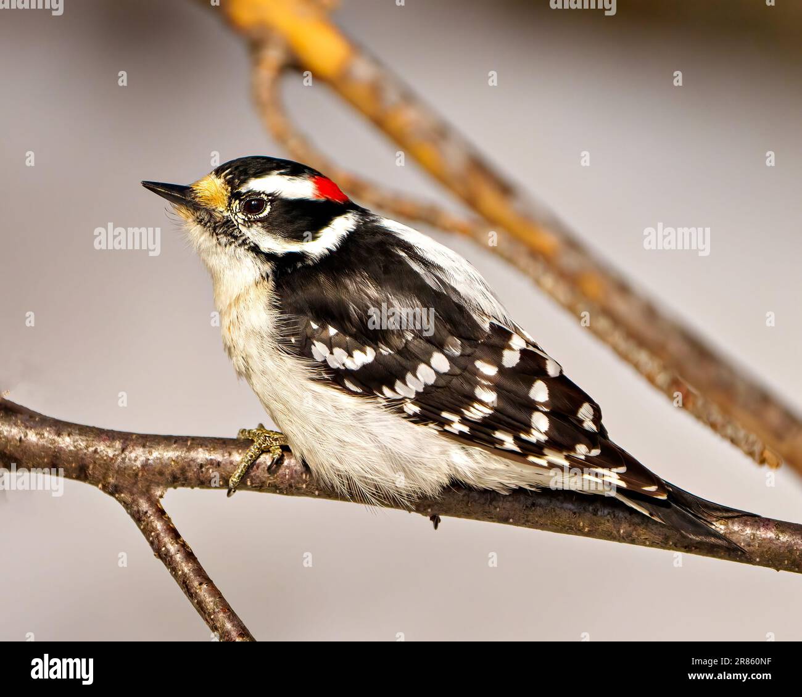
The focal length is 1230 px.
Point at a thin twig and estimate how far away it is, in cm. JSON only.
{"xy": [181, 563], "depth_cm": 26.3}
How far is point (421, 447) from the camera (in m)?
0.280
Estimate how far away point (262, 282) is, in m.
0.290
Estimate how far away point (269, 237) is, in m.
0.289
